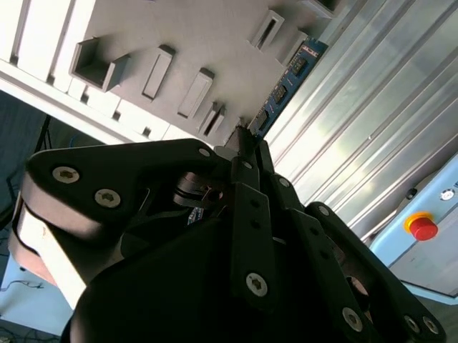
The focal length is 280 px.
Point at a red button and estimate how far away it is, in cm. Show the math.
Pixel: (424, 229)
Endpoints: (414, 220), (431, 237)
Size in the image = sqrt((431 - 414)^2 + (237 - 220)^2) = 24 px
Actual size: about 2.9 cm
Depth = focal length * actual size / size in the image = 280 * 2.9 / 24 = 33.8 cm
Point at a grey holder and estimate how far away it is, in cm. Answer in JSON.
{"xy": [99, 74], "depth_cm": 28.9}
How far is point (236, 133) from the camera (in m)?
0.161
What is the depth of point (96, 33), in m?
0.286
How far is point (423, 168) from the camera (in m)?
0.367
